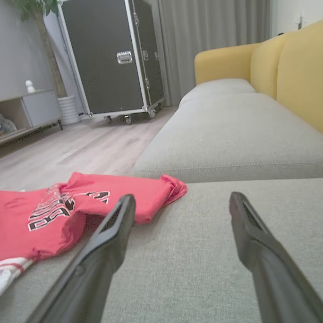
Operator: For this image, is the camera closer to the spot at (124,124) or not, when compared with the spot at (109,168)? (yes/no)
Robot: no
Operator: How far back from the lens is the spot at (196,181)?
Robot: The spot at (196,181) sits about 1.9 feet away.
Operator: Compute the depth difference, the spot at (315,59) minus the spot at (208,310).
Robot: I'd say 2.0 feet.
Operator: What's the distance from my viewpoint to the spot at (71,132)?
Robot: It's roughly 9.2 feet from the lens.
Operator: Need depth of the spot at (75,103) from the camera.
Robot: About 11.1 feet.
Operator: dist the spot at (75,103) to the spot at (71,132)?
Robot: About 2.5 feet apart.
